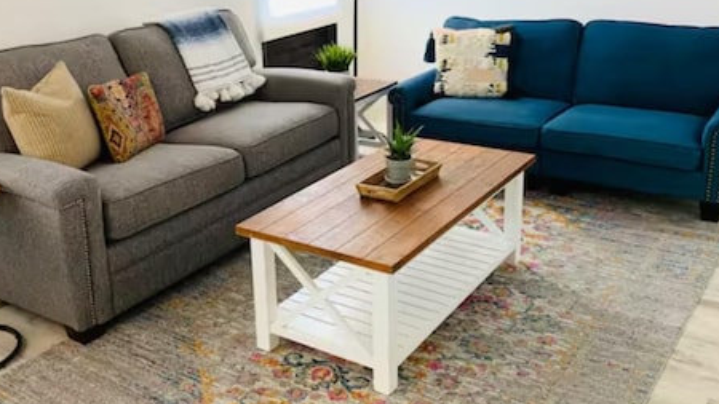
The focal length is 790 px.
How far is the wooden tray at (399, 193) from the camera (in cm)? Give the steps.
Edges: (357, 191), (441, 167)
Physical span ≈ 31.0 cm
Span in the image = sqrt((441 - 357)^2 + (191 - 167)^2) = 87 px
Depth = focal length * physical span / span in the image = 790 * 31.0 / 87 = 281.5 cm
